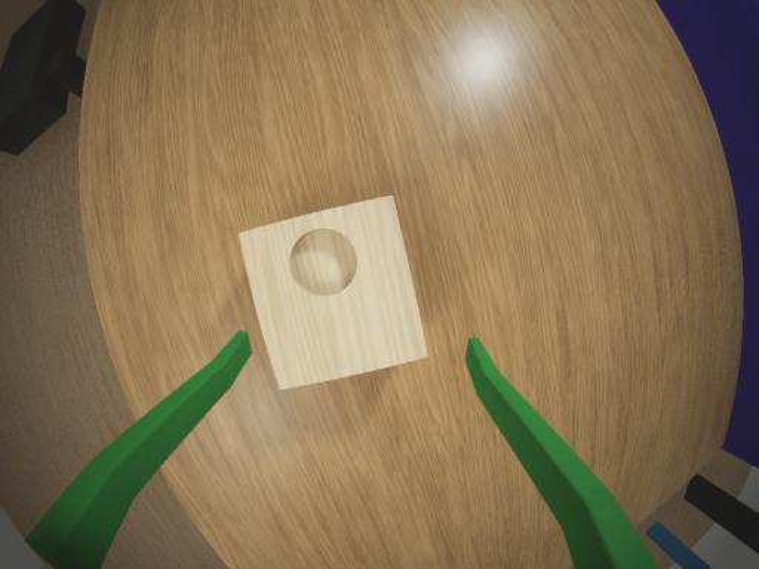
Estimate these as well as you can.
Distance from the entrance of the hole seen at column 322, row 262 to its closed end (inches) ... 0.4 in
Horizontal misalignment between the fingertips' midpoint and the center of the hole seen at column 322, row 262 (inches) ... 1.6 in
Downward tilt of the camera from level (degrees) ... 84°
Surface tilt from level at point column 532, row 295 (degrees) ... 0°
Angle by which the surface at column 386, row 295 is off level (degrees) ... 0°
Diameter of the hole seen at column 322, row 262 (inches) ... 1.8 in
